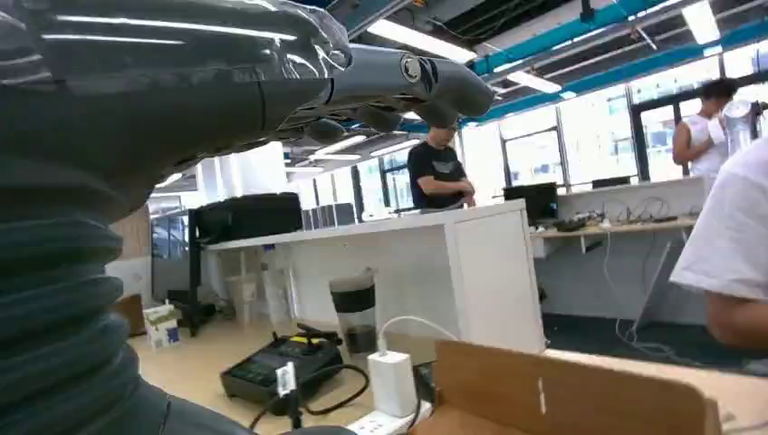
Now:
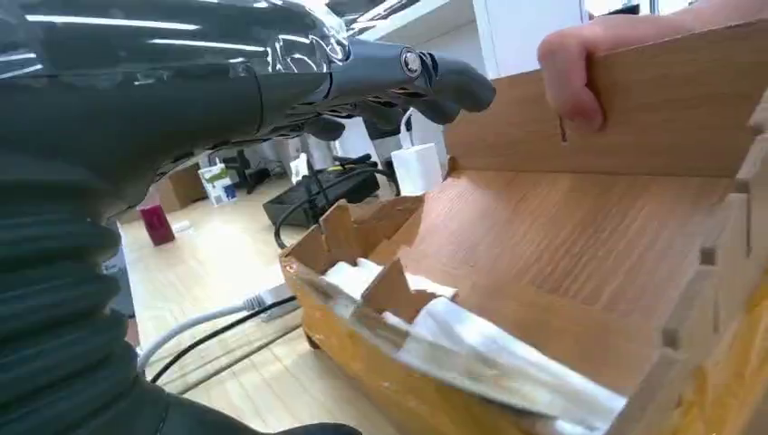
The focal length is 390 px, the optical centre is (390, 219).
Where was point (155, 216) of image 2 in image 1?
hidden
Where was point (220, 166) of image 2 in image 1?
[169, 307]
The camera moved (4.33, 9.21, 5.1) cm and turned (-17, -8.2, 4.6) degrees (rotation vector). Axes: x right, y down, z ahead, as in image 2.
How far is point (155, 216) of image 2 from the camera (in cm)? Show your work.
Same point in image 1: hidden, so can't triangulate
Depth ≈ 74.3 cm
